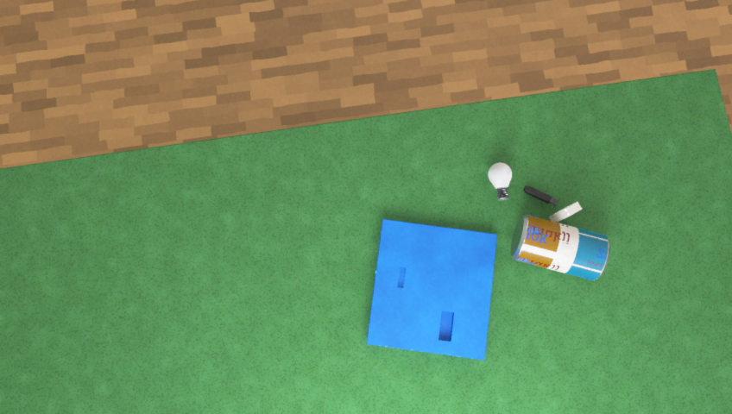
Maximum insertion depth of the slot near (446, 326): 1.4 centimetres
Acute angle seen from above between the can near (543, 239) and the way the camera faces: 76 deg
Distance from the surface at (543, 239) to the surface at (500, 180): 10.8 centimetres
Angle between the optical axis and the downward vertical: 9 deg
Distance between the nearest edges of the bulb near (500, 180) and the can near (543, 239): 3.3 centimetres
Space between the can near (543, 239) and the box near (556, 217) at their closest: 0.4 centimetres
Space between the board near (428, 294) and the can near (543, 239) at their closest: 2.2 centimetres
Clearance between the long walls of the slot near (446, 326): 1.8 centimetres
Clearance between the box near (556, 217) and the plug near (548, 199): 0.8 centimetres
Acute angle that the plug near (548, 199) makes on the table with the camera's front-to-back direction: 65 deg
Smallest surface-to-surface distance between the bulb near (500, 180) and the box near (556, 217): 6.6 centimetres
